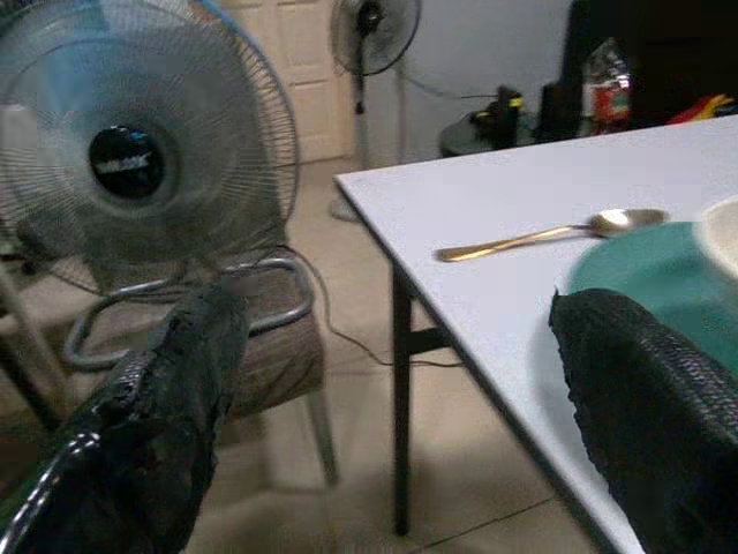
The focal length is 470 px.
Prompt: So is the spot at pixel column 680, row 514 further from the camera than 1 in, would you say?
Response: yes

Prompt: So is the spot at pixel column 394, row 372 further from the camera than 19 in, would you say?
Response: yes

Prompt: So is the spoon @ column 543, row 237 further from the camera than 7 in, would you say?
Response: yes

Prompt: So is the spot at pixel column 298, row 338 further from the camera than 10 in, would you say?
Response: yes

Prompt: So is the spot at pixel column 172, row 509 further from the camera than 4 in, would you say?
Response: no

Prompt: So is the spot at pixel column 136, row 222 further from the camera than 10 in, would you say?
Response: yes

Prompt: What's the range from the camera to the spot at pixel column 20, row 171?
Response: The camera is 23.4 in from the spot at pixel column 20, row 171.

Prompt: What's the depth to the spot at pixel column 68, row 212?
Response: 24.6 in from the camera.

